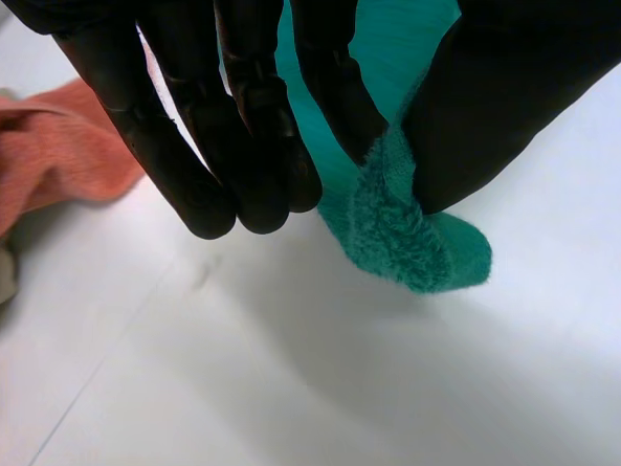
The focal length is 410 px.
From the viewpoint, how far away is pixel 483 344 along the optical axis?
0.580 feet

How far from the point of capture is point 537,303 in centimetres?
17.4

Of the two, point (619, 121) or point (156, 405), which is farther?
point (156, 405)

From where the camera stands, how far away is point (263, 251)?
9.65 inches

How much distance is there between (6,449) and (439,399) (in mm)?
280

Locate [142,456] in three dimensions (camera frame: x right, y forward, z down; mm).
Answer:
(-93, 224, 124)

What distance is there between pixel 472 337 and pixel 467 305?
0.047ft

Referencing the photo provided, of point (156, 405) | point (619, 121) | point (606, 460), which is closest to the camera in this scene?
point (606, 460)

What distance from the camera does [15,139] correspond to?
0.919 feet

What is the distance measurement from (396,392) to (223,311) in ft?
0.36

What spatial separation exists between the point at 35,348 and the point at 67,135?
15.5 cm

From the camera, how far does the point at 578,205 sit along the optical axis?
0.18m

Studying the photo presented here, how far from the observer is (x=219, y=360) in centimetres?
22.8

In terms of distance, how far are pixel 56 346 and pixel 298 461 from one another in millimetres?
199

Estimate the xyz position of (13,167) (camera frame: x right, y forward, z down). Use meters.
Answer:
(-0.202, 0.276, -0.045)

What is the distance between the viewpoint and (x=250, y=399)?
0.695 feet

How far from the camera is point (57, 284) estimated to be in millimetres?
308

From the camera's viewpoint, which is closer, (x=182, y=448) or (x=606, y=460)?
(x=606, y=460)

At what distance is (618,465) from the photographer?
14.7cm

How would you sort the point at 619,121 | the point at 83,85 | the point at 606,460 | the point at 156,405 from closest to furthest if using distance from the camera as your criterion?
the point at 606,460 → the point at 619,121 → the point at 156,405 → the point at 83,85

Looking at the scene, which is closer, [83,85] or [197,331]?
[197,331]

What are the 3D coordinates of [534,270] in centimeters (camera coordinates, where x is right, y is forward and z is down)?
(9.8, 17.9, 1.7)

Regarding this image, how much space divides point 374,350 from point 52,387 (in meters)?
0.22
